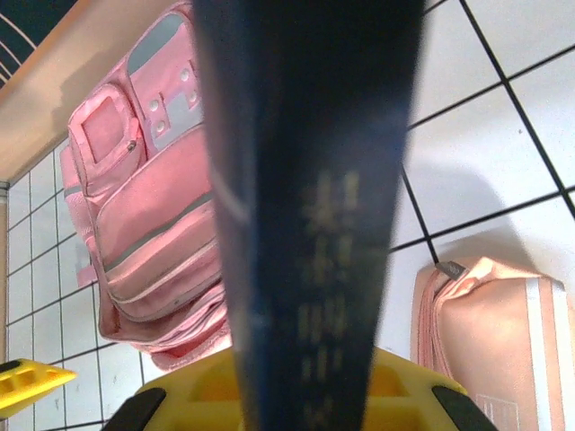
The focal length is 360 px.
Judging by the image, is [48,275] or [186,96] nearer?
[186,96]

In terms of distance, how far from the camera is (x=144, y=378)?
465mm

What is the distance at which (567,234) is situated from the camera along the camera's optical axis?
251 mm

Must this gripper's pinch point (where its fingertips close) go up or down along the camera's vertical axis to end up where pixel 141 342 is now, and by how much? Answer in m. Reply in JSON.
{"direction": "down", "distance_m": 0.095}

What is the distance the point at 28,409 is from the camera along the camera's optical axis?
61.1cm

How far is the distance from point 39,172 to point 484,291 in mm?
807

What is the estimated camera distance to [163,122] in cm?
43.2

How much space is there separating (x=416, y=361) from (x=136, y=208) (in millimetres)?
336

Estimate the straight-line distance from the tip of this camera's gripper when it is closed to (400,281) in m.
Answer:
0.236

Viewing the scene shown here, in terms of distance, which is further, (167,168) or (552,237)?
(167,168)

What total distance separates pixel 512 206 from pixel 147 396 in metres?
0.291

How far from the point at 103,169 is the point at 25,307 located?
38.7 centimetres

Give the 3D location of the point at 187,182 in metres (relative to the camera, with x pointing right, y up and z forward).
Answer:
(-0.108, 0.040, 0.384)

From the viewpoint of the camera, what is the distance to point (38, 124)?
0.667 metres

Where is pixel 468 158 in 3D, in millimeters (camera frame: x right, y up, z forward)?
(151, 51, 293)

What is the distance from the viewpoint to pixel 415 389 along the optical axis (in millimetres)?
62

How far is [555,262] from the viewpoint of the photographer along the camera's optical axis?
0.828 ft

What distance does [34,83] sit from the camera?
0.582 metres

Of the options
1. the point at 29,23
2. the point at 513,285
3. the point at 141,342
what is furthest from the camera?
the point at 29,23

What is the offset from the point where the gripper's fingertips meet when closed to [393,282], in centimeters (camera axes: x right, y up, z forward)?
(9.2, -2.1, 21.8)

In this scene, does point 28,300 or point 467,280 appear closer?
point 467,280

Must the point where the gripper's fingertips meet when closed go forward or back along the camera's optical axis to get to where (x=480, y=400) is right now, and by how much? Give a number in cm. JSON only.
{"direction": "forward", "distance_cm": 15.4}

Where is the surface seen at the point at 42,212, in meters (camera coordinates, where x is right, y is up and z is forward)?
(-0.477, 0.014, 0.686)

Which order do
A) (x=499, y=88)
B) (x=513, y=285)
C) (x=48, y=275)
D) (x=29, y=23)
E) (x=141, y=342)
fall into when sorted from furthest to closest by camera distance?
1. (x=48, y=275)
2. (x=29, y=23)
3. (x=141, y=342)
4. (x=499, y=88)
5. (x=513, y=285)

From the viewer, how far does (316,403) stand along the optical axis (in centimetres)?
5.3

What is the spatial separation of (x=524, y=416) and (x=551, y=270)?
0.332 ft

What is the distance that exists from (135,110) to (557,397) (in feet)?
1.687
